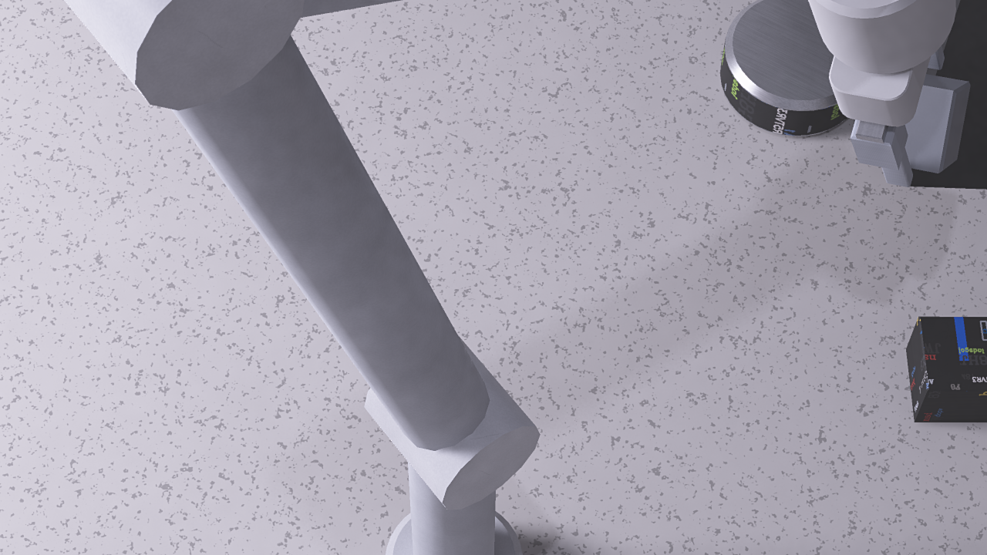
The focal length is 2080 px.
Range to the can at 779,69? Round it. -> Roughly 121 centimeters
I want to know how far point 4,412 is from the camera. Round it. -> Roughly 113 centimeters
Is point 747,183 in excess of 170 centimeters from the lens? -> No
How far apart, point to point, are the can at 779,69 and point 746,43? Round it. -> Roughly 3 centimeters
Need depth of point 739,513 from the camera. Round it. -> Roughly 111 centimeters
